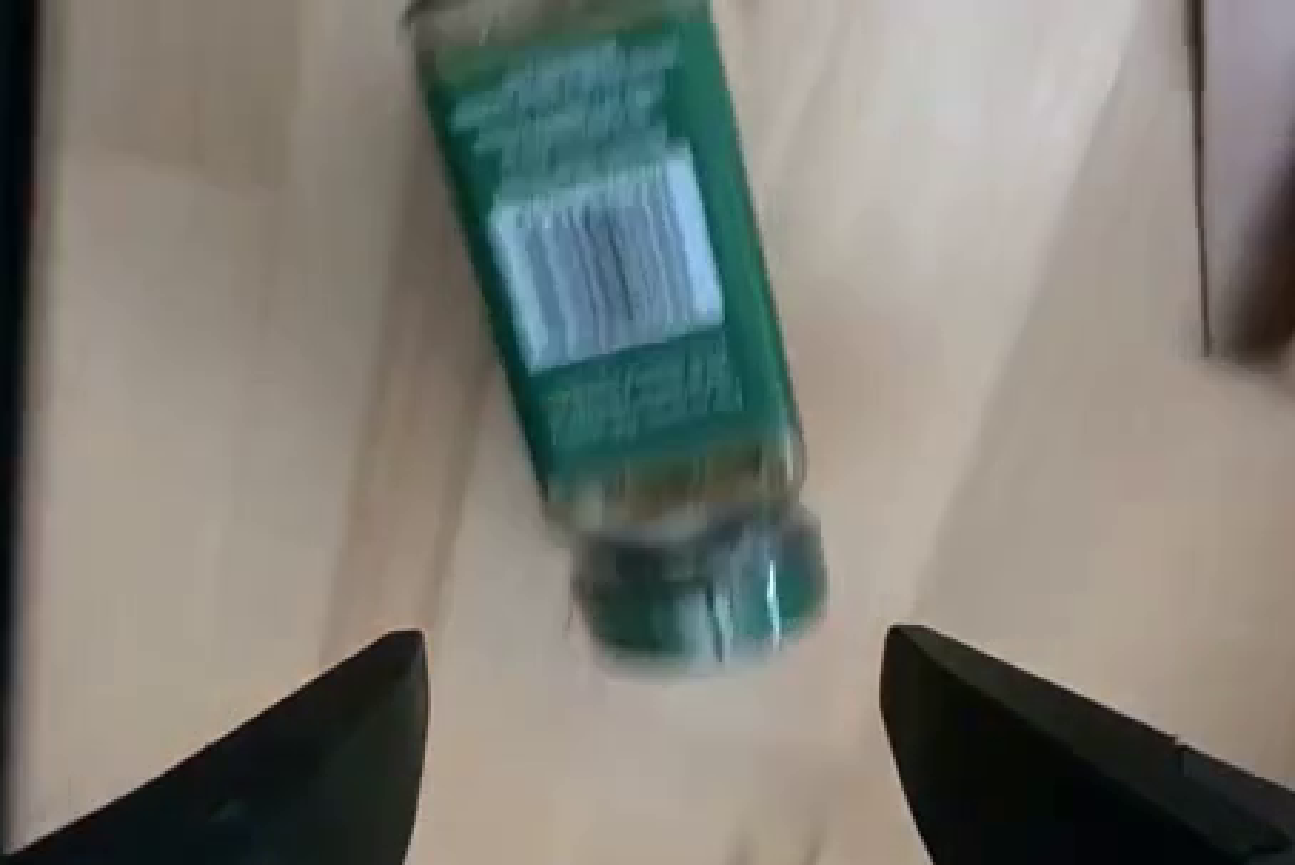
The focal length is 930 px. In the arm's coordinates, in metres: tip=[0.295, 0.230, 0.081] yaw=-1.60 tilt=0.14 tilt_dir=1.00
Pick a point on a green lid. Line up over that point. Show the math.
Green lid: pixel (705, 598)
Going straight down, the gripper lands at: (667, 563)
Error right in the image ≈ 0.006 m
Error up in the image ≈ -0.006 m
Image right, in the arm's axes = (cos(yaw), sin(yaw)) = (cos(-1.60), sin(-1.60)) = (-0.029, -1.000)
Image up, in the arm's axes = (-sin(yaw), cos(yaw)) = (1.000, -0.029)
Move = error right * image right + error up * image up = 0.006 * (-0.029, -1.000) + (-0.006) * (1.000, -0.029) = (-0.006, -0.006) m
Goal = tip + move = (0.295, 0.230) + (-0.006, -0.006) = (0.289, 0.224) m
Distance to move = sqrt((-0.006)^2 + (-0.006)^2) = 0.008 m
Already lined up (within 0.02 m)? 0.008 < 0.02, so yes
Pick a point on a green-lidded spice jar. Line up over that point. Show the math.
Green-lidded spice jar: pixel (574, 84)
Going straight down, the gripper lands at: (667, 563)
Error right in the image ≈ -0.015 m
Error up in the image ≈ 0.069 m
Image right, in the arm's axes = (cos(yaw), sin(yaw)) = (cos(-1.60), sin(-1.60)) = (-0.029, -1.000)
Image up, in the arm's axes = (-sin(yaw), cos(yaw)) = (1.000, -0.029)
Move = error right * image right + error up * image up = -0.015 * (-0.029, -1.000) + 0.069 * (1.000, -0.029) = (0.069, 0.013) m
Goal = tip + move = (0.295, 0.230) + (0.069, 0.013) = (0.364, 0.243) m
Distance to move = sqrt(0.069^2 + 0.013^2) = 0.070 m
Already lined up (within 0.02 m)? 0.070 >= 0.02, so no
